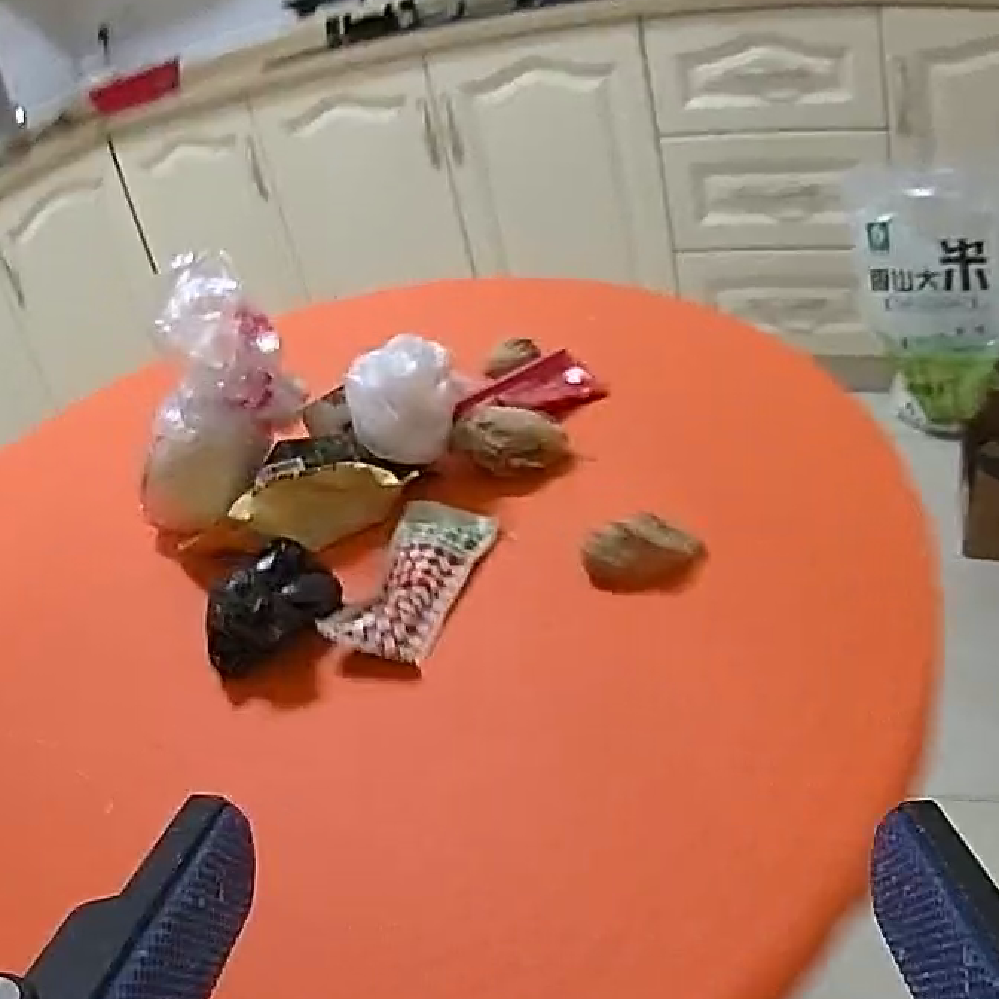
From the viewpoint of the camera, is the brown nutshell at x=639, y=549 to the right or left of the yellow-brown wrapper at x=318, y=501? right
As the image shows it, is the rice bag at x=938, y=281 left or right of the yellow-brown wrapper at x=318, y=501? right
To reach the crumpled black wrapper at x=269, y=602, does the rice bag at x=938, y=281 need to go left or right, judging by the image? left
